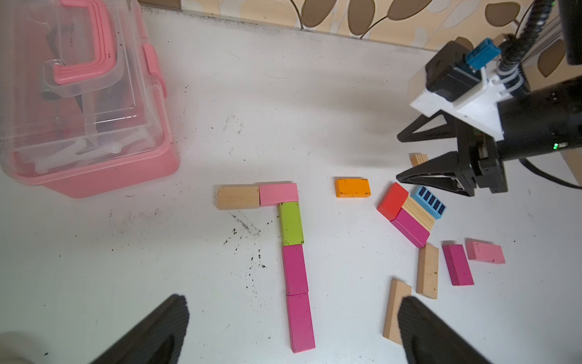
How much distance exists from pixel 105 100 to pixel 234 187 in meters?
0.170

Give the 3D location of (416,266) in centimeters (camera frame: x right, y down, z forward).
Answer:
(20.1, 12.7, 34.8)

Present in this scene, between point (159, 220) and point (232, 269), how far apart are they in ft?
0.386

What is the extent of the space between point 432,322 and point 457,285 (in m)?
0.357

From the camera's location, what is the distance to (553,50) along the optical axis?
0.591 meters

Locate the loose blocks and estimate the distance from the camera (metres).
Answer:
(426, 276), 0.331 metres

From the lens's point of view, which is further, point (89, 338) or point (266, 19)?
point (266, 19)

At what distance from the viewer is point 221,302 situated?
0.282 meters

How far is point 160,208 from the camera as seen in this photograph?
310mm

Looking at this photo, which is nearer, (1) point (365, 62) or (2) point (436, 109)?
(2) point (436, 109)

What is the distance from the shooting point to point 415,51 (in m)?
0.572

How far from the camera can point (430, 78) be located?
0.673 feet

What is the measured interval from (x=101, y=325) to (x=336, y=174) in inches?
14.29

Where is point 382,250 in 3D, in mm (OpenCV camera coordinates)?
(146, 103, 347)

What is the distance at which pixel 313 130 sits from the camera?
410mm

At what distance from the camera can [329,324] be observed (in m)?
0.295

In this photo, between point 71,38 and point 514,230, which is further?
point 514,230

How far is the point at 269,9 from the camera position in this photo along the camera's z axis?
1.638ft
